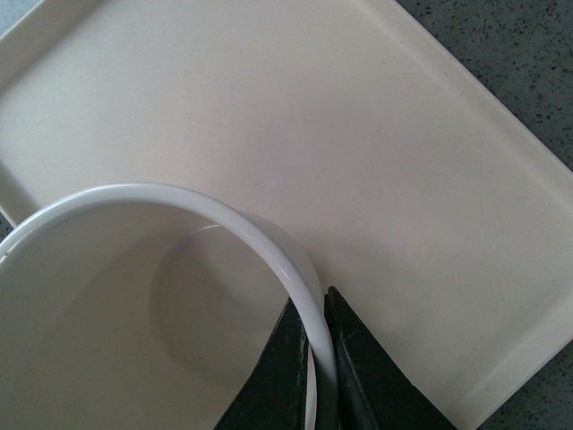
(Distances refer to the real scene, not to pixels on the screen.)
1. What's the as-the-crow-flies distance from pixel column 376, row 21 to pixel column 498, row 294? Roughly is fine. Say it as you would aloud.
One hundred fifty-six millimetres.
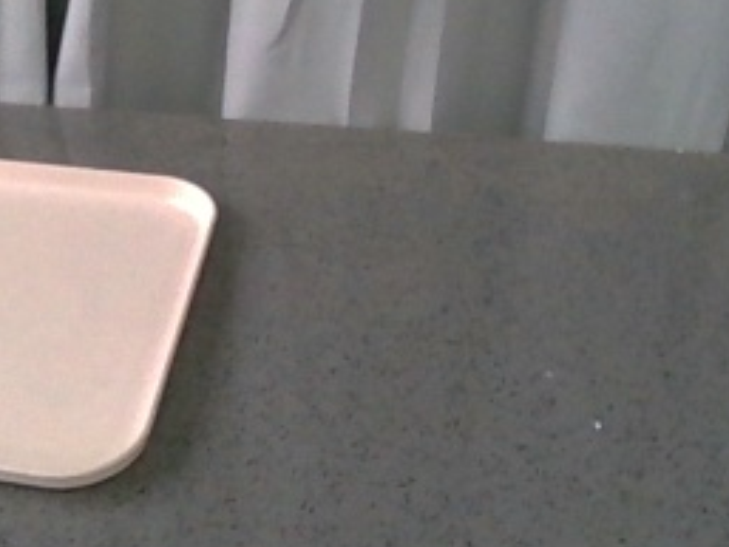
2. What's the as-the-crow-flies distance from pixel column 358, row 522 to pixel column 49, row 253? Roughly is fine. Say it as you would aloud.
Two hundred twenty-five millimetres.
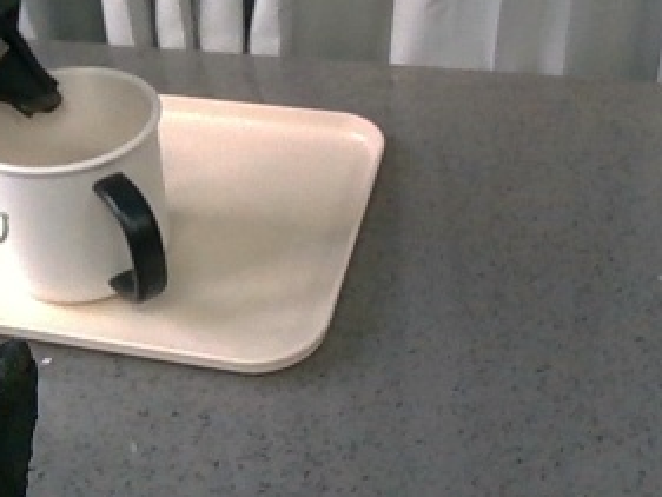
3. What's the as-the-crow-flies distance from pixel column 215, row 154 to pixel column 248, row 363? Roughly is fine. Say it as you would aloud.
One hundred ninety-four millimetres.
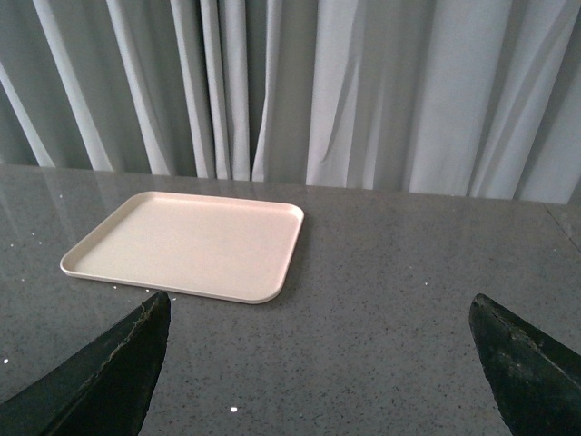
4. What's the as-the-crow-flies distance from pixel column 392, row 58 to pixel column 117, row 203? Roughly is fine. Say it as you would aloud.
Five hundred twenty-one millimetres.
